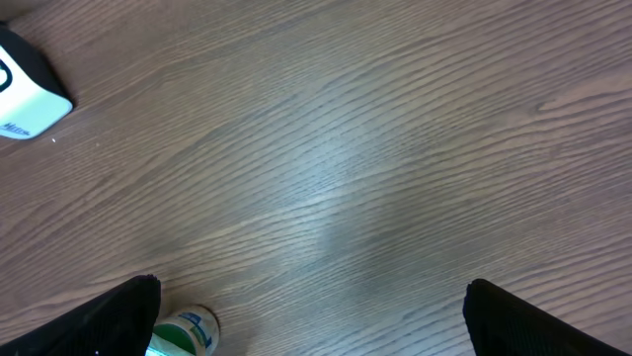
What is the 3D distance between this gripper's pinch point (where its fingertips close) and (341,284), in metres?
0.292

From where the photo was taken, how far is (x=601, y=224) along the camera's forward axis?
339mm

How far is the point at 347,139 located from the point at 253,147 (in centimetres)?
11.3

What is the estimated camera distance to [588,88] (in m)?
0.345

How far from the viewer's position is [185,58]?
1.320 feet

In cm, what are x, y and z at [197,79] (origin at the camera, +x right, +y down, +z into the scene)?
(-14.4, -12.1, 39.9)

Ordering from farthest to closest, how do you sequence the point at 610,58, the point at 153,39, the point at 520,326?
the point at 153,39 → the point at 610,58 → the point at 520,326

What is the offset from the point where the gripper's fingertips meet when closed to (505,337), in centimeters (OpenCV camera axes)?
(4.6, 0.4, -1.9)

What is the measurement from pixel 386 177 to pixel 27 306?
49.5 centimetres

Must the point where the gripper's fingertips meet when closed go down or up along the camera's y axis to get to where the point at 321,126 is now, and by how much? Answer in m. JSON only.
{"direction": "up", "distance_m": 0.095}

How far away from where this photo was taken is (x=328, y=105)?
1.243 feet

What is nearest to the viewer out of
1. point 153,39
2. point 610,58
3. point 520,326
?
point 520,326

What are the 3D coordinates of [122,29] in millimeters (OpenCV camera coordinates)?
(-248, -192, 414)

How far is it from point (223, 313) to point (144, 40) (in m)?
0.360

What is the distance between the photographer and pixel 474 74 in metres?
0.360

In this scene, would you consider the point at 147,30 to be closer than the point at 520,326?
No

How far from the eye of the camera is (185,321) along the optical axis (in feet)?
1.126

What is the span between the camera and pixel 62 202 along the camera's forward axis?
418mm

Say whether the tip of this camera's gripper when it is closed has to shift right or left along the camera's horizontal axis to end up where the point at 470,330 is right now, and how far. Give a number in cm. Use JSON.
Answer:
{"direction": "right", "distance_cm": 4.6}

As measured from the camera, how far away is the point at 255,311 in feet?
1.254

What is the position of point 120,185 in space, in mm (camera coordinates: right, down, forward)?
(-246, 11, 408)

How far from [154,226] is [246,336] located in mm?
177

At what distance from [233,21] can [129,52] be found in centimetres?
14.4

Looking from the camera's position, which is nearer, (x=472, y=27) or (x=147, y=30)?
(x=472, y=27)

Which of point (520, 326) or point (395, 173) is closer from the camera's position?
point (520, 326)

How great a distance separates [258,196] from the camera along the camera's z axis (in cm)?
38.6

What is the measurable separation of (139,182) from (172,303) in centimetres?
15.7
